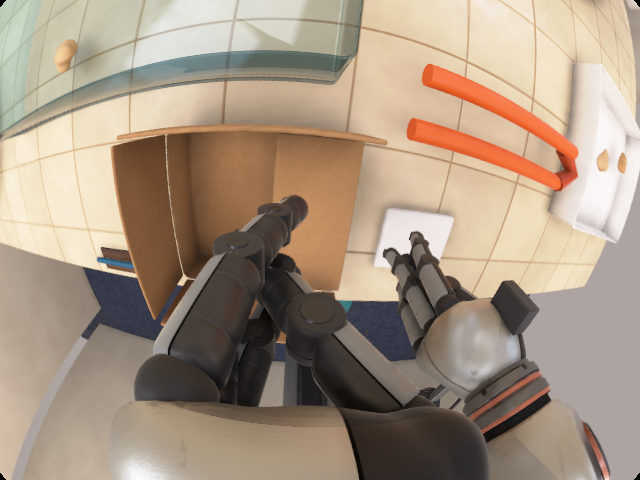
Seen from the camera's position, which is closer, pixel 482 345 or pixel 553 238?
pixel 482 345

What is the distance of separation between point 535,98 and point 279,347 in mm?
1994

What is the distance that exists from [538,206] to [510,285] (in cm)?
40.2

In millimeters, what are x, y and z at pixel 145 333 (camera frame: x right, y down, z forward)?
(-1629, 873, 1689)

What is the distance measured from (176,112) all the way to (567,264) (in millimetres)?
968

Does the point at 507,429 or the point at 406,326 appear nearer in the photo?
the point at 507,429

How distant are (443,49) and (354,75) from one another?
0.460 feet

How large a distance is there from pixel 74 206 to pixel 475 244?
0.776m

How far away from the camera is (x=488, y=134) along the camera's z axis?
0.910ft

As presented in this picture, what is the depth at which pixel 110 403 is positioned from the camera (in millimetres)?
1038

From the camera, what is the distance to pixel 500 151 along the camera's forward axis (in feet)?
0.732

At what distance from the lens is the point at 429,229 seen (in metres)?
0.336

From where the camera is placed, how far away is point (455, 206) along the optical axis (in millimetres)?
333

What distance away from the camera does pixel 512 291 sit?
112mm

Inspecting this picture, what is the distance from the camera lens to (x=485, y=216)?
13.50 inches

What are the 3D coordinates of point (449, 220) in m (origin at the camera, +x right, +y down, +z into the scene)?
(0.200, -0.030, 0.330)

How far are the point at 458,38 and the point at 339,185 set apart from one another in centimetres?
28.9

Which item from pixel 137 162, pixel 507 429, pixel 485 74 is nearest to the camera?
pixel 507 429

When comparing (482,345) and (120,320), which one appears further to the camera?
(120,320)

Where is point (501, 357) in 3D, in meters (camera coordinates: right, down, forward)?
(0.111, 0.072, 0.103)

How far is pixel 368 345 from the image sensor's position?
0.071 metres

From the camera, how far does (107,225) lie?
1.034 ft

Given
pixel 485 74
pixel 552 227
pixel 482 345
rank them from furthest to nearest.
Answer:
pixel 552 227 > pixel 485 74 > pixel 482 345
